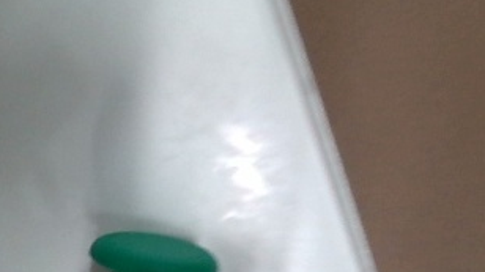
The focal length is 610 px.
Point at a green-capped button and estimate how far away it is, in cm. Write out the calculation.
Location: (150, 264)
Edges: (95, 260), (218, 270)
Size in pixels = √((218 − 95)² + (270 − 260)²) = 123 px
Physical size ≈ 4.1 cm
Depth = focal length × physical size ÷ size in pixels = 610 × 4.1 ÷ 123 = 20.3 cm
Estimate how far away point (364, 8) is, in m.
0.251
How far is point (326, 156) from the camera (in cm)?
22.1
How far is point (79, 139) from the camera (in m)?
0.209
